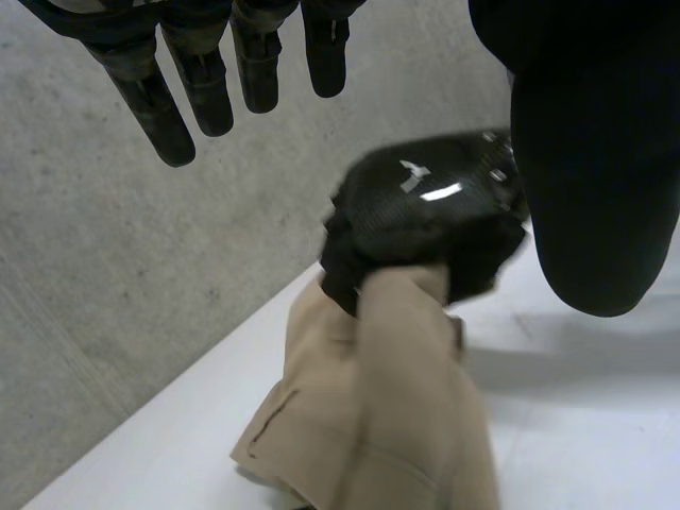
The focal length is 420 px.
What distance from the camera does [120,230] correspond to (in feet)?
2.058

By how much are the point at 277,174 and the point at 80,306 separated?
41.5cm

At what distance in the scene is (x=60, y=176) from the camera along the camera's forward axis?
0.581 m

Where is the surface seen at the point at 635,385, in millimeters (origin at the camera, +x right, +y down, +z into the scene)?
(189, 81, 264)

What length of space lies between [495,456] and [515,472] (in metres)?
0.017

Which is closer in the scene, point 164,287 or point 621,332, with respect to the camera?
point 621,332

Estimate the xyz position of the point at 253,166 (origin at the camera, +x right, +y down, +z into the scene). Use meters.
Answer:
(-0.166, -0.175, 0.790)

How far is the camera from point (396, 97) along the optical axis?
109.5 centimetres

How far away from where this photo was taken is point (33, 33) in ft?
1.888

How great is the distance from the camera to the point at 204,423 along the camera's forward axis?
0.477 m

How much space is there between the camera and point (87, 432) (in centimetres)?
57.5

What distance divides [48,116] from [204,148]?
0.227 metres

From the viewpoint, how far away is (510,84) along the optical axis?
5.122 ft

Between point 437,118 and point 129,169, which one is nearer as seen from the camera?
point 129,169

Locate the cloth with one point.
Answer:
(372,415)

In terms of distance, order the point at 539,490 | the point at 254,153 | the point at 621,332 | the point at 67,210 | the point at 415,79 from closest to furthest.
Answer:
the point at 539,490
the point at 621,332
the point at 67,210
the point at 254,153
the point at 415,79

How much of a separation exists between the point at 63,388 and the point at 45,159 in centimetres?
31.5

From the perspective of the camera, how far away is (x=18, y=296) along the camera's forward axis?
0.539 metres
